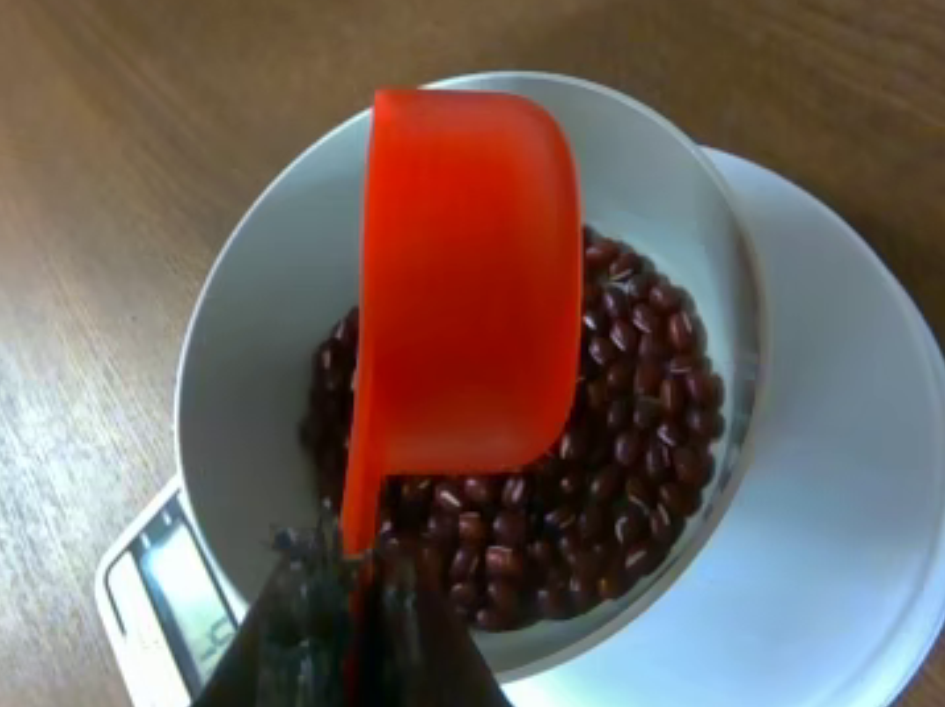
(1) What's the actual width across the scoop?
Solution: 27 mm
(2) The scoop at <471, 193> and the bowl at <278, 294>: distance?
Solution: 108 mm
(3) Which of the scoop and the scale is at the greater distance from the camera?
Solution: The scale
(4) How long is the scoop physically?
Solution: 51 mm
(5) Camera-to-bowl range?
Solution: 206 mm
